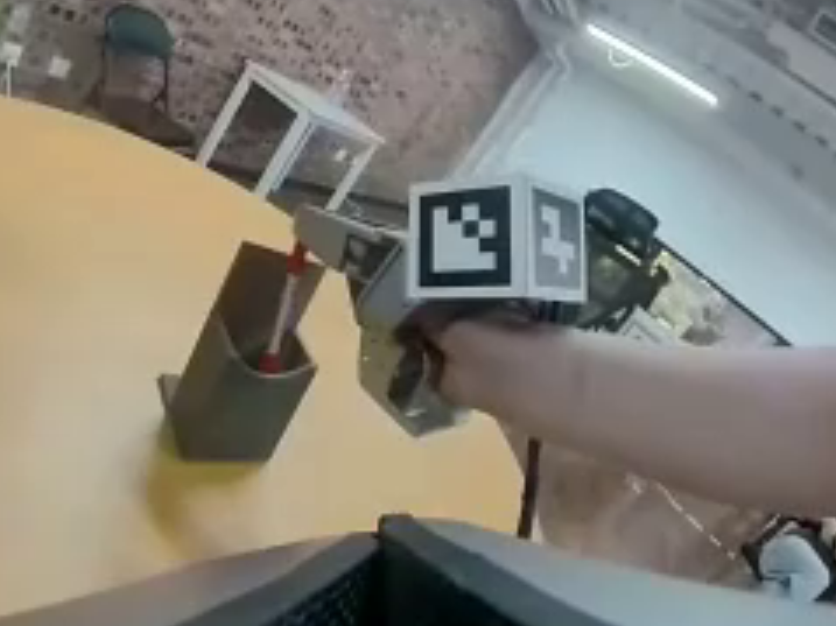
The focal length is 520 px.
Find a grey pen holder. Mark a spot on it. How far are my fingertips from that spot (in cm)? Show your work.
Where the fingertips would meet: at (411, 514), depth ~ 11.0 cm
Grey pen holder: at (225, 407), depth ~ 37.6 cm
Ahead = object depth - fingertip depth = 37.6 - 11.0 = 26.6 cm
Right of the fingertips ~ -11.9 cm
Down from the fingertips ~ 4.7 cm
Straight-line distance = sqrt(ahead**2 + right**2 + down**2) = sqrt(26.6**2 + (-11.9)**2 + 4.7**2) = 29.5 cm
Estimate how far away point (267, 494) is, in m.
0.40
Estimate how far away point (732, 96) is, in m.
3.94
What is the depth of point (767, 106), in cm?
380.0
